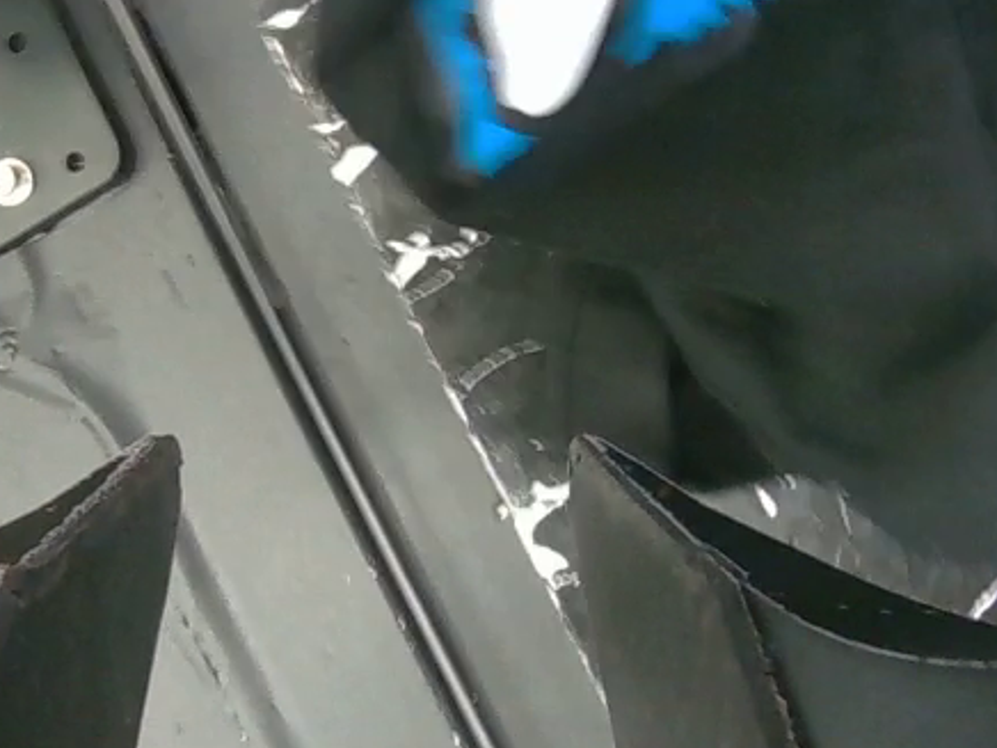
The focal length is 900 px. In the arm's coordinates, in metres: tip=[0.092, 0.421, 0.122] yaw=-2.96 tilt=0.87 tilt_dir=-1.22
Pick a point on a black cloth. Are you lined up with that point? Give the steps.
Black cloth: at (833, 232)
Where the gripper would land if it went straight down: (449, 405)
Error right in the picture ~ 0.085 m
Error up in the picture ~ 0.040 m
Picture right, in the arm's axes = (cos(yaw), sin(yaw)) = (cos(-2.96), sin(-2.96)) = (-0.984, -0.181)
Picture up, in the arm's axes = (-sin(yaw), cos(yaw)) = (0.181, -0.984)
Move = error right * picture right + error up * picture up = 0.085 * (-0.984, -0.181) + 0.040 * (0.181, -0.984) = (-0.076, -0.055) m
Goal = tip + move = (0.092, 0.421) + (-0.076, -0.055) = (0.016, 0.366) m
Length of the move = sqrt((-0.076)**2 + (-0.055)**2) = 0.094 m
Lined up (within 0.02 m)? 0.094 >= 0.02, so no
